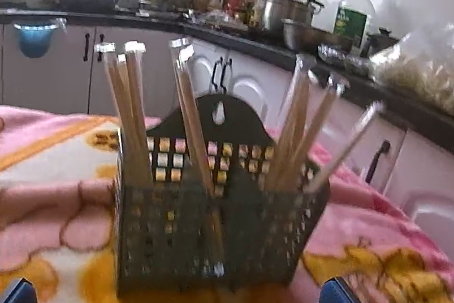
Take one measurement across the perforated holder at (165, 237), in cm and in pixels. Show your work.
True size ≈ 17.5 cm
Opposite edges: (217, 94), (225, 286)
Size in pixels = √((225 − 217)² + (286 − 94)²) = 192 px
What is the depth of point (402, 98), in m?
0.537
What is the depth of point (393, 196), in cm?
57.5
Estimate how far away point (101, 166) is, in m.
0.492
